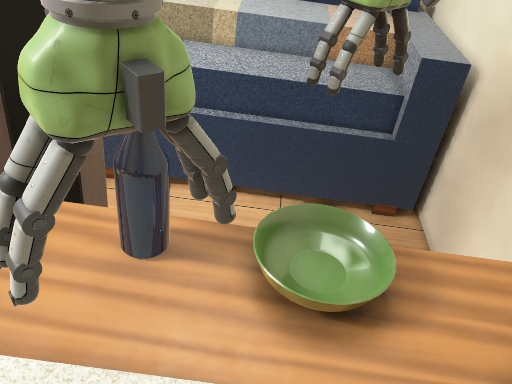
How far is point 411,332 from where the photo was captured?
569mm

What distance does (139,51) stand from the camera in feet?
0.753

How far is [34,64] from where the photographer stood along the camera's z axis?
221mm

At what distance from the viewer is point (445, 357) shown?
545 mm

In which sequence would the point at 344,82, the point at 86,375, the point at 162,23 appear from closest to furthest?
1. the point at 162,23
2. the point at 86,375
3. the point at 344,82

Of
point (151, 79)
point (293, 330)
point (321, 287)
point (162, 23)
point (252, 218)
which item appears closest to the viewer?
point (151, 79)

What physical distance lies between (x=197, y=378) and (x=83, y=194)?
79.7 cm

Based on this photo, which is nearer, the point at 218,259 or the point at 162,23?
the point at 162,23

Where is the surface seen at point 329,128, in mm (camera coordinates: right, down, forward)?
(297, -257, 1841)

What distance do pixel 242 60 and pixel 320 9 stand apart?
0.507 metres

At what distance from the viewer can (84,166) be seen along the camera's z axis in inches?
44.22

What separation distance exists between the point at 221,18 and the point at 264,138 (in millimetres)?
550

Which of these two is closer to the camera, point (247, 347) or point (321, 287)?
point (247, 347)

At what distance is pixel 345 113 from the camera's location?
71.75 inches

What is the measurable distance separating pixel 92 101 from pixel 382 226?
6.149ft

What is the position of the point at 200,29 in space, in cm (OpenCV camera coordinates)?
(-23.9, -69.9, 195.7)

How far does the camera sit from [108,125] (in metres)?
0.238

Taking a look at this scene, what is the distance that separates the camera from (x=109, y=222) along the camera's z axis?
2.194 feet

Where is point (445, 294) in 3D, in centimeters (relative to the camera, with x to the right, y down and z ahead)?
(26.2, 14.2, 62.9)

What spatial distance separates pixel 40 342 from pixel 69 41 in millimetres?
397

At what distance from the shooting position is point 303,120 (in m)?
1.854

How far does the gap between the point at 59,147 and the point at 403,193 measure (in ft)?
6.169

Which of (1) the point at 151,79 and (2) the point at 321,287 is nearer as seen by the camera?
(1) the point at 151,79
